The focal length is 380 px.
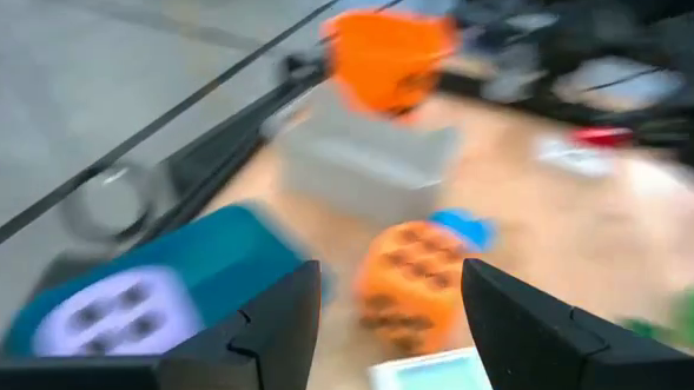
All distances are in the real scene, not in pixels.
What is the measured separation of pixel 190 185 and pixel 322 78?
0.31 m

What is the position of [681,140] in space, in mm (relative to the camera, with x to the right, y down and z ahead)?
(270, -44, 302)

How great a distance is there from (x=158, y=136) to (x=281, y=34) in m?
1.43

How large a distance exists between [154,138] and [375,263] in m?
1.86

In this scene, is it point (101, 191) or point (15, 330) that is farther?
point (101, 191)

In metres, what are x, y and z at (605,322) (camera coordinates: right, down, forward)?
(0.046, 0.023, 0.066)

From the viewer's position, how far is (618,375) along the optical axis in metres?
0.05

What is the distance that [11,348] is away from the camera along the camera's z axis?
0.800 ft

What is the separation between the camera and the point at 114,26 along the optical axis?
268.6 centimetres

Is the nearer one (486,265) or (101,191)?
(486,265)

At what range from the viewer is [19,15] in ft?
8.73

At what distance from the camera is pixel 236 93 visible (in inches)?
87.65

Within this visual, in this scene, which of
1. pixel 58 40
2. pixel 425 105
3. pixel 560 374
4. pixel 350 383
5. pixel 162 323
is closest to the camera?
pixel 560 374

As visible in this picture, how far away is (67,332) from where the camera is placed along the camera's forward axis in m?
0.23

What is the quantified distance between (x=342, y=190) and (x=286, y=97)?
0.25 metres

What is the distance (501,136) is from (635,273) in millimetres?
264

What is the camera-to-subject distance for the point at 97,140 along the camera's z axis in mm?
1787

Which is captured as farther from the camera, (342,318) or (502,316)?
(342,318)

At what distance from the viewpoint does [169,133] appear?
1899mm

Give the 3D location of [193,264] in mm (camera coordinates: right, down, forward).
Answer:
(-140, 64, 348)

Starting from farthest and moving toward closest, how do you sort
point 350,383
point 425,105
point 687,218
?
point 425,105 > point 687,218 > point 350,383

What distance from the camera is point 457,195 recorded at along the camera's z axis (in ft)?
1.56

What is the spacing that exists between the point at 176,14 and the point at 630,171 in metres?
3.23
